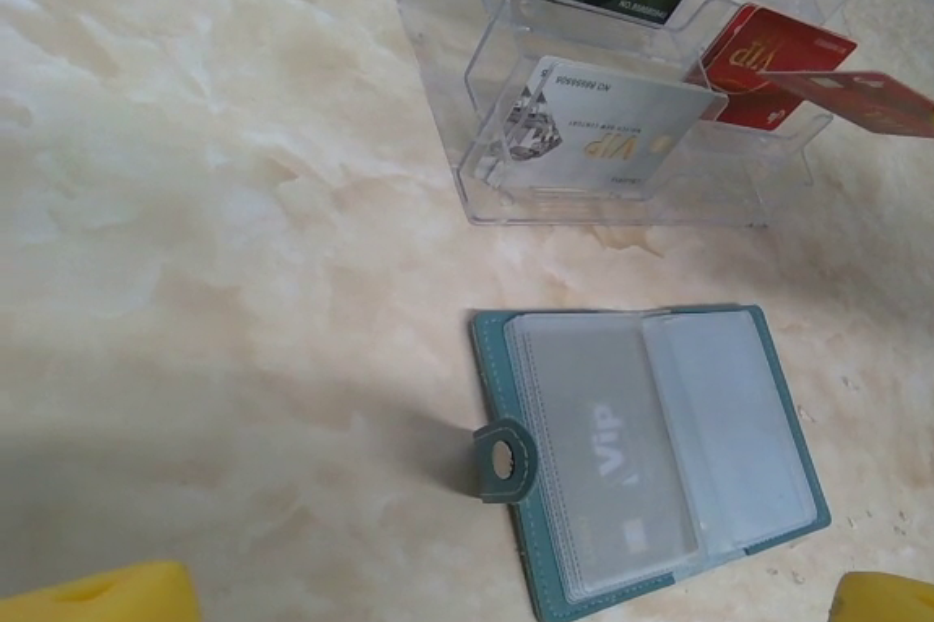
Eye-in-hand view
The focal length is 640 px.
**For a person standing where the camera is and facing the same way, which hand, left or right, is nearer to the grey VIP card @ x=614, y=497?**
right

**If this image were displayed mirrored, would the card holder @ x=670, y=466 show up on the right or left half?**
left

**If an object sitting exactly at the photo's centre swapped places with the card holder @ x=670, y=466, which way would that object move, left or right?**
right

